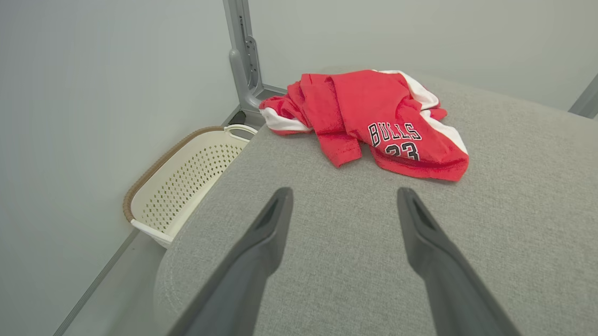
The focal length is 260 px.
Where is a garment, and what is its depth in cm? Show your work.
Location: (373, 107)
Edge pixels: (261, 104), (456, 130)
Span in pixels = sqrt((456 - 261)^2 + (130 - 104)^2) = 197 px
Physical span ≈ 25.3 cm
Distance = focal length * physical span / span in pixels = 260 * 25.3 / 197 = 33.4 cm
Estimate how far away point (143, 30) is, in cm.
45.1
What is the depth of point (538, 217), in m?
0.267
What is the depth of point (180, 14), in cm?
52.8
